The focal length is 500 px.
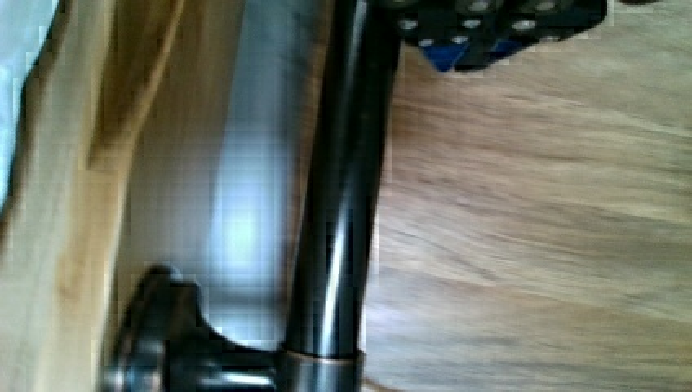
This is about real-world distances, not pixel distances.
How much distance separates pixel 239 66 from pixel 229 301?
10.3 centimetres

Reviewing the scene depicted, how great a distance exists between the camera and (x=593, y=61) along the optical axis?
0.746 ft

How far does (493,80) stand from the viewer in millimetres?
223

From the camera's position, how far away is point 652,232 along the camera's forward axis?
0.223 metres

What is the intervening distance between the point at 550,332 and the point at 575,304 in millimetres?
16

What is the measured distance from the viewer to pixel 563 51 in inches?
8.93

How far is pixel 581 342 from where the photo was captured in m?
0.217

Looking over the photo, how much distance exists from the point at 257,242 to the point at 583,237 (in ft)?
0.468

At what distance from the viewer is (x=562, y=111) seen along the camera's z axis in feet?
0.737

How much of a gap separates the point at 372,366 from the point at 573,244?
0.102 m

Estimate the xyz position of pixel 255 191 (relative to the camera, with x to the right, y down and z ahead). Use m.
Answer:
(-0.043, 0.000, 0.221)

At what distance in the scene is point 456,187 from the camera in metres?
0.218

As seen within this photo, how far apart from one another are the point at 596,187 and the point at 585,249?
2.8 centimetres

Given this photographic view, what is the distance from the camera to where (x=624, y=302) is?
0.722ft

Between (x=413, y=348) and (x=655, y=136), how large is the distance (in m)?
0.143

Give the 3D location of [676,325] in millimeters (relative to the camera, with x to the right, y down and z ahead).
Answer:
(141, 59, 220)

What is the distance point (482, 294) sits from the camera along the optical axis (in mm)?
215

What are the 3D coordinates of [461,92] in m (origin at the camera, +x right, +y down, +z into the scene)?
(0.047, -0.043, 0.222)
